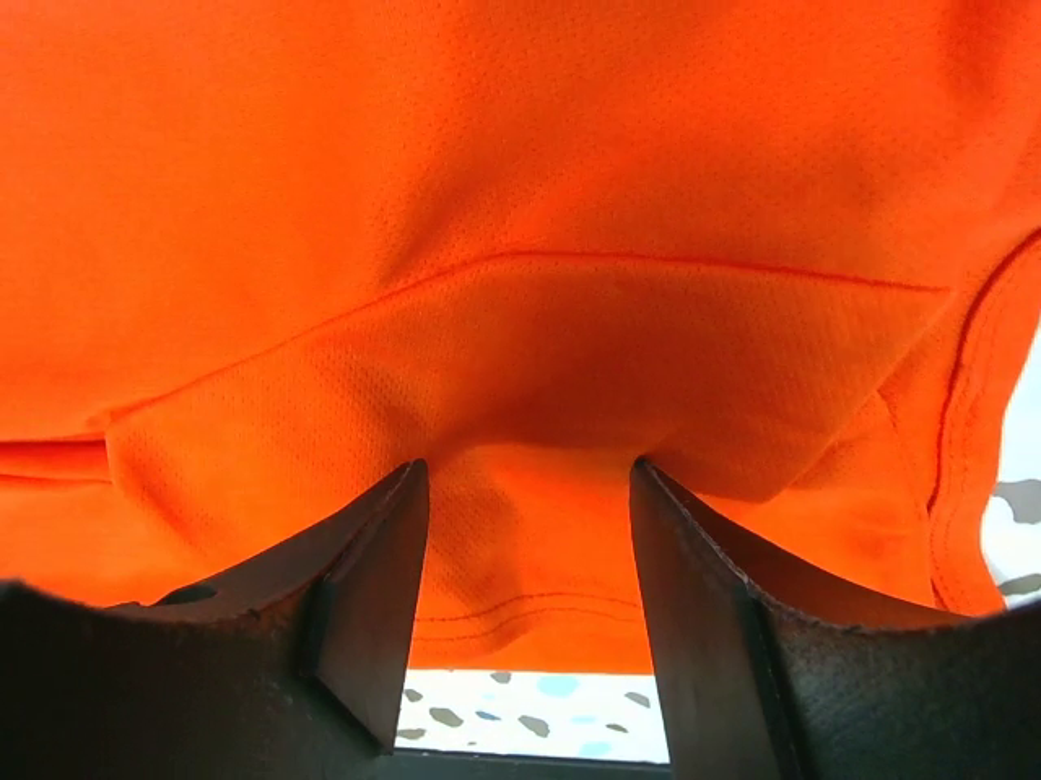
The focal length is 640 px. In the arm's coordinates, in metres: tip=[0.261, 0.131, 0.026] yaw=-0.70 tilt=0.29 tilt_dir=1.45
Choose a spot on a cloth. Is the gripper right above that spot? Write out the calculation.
Cloth: pixel (529, 244)
Where the gripper would land: (531, 460)
Gap right in the picture ≈ -0.001 m
Gap up in the picture ≈ 0.054 m
Picture right, in the arm's axes = (cos(yaw), sin(yaw)) = (cos(-0.70), sin(-0.70)) = (0.765, -0.644)
Picture up, in the arm's axes = (-sin(yaw), cos(yaw)) = (0.644, 0.765)
Move = gap right · picture right + gap up · picture up = -0.001 · (0.765, -0.644) + 0.054 · (0.644, 0.765) = (0.034, 0.042) m
Goal = tip + move = (0.261, 0.131) + (0.034, 0.042) = (0.295, 0.173) m
Length of the move = √(0.034² + 0.042²) = 0.054 m
Lined up (within 0.02 m)? 0.054 ≥ 0.02, so no
